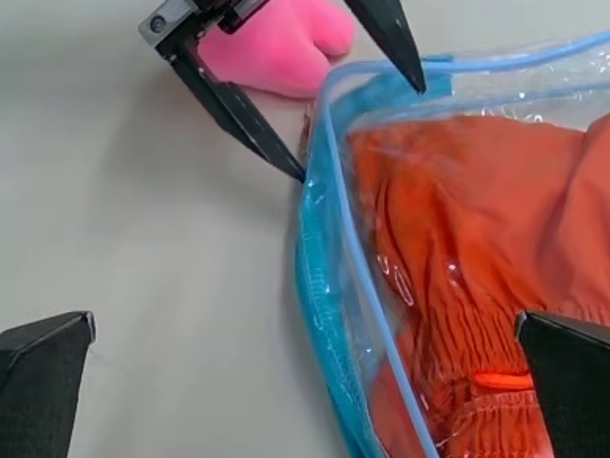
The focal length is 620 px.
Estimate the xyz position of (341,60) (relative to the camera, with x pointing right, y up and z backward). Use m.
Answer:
(0.019, 0.091, -0.347)

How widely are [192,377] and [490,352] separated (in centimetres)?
10.8

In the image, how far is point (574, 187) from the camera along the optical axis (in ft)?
0.825

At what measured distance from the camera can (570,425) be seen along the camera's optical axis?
88 mm

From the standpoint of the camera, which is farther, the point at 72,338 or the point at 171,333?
the point at 171,333

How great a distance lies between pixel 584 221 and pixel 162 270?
0.557 ft

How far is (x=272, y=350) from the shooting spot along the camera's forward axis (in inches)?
9.31

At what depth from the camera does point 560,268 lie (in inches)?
8.90

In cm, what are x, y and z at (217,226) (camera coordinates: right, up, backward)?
(-4.0, 0.1, -28.2)

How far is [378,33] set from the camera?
0.796 feet

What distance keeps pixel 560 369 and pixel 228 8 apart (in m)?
0.200

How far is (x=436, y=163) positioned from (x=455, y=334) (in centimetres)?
8.2

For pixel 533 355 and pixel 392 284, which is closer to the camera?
pixel 533 355

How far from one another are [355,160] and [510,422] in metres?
0.130

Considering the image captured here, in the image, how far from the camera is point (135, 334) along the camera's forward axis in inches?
9.68

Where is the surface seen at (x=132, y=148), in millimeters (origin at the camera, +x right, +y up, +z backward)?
(-91, 42, -324)

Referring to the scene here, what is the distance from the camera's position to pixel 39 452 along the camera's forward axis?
7.3 cm

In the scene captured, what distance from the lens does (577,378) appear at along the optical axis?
8.7cm

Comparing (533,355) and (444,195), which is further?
(444,195)

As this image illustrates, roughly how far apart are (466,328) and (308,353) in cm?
5.9

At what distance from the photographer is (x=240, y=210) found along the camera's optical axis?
28.7 centimetres
